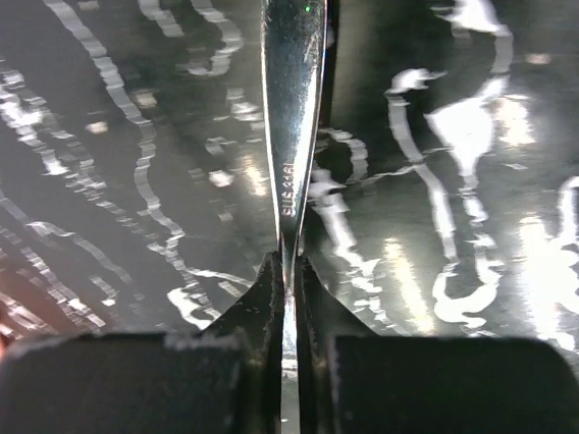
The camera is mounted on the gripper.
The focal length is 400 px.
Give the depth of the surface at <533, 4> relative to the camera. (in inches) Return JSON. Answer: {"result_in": 3.2}
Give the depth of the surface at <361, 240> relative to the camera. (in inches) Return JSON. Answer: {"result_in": 5.6}
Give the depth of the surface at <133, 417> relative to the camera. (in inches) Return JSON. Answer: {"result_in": 1.2}
